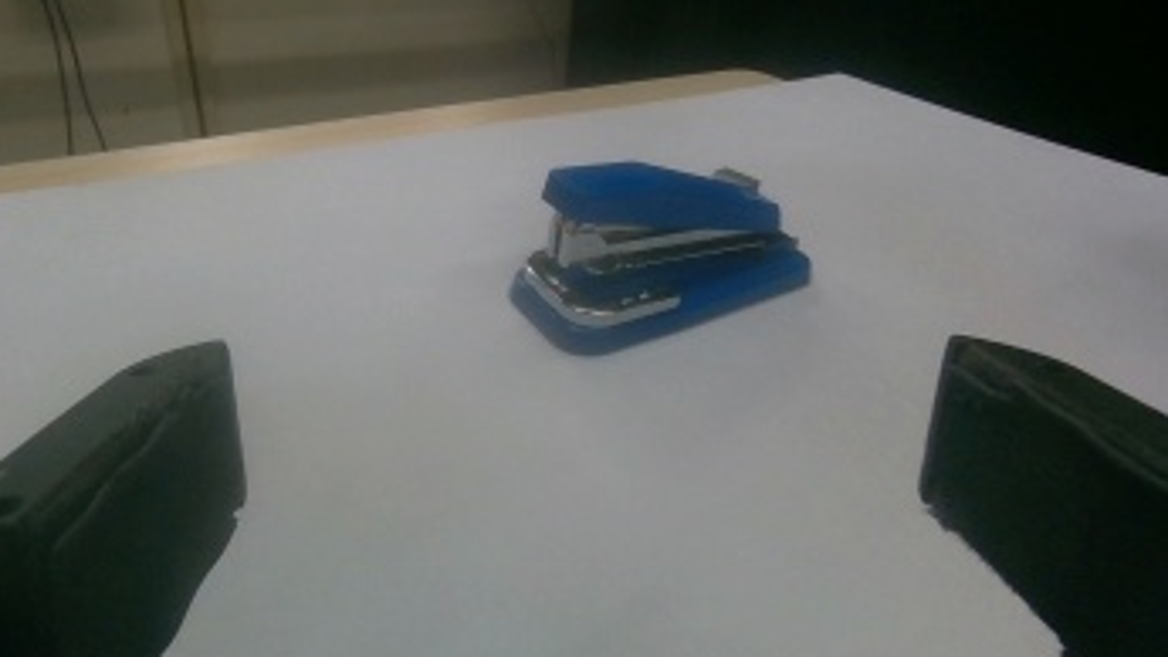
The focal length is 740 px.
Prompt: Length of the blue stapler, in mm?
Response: I'd say 113 millimeters.

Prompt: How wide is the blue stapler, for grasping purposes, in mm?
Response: Somewhere near 68 millimeters.

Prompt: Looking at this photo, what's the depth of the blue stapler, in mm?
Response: Approximately 296 millimeters.

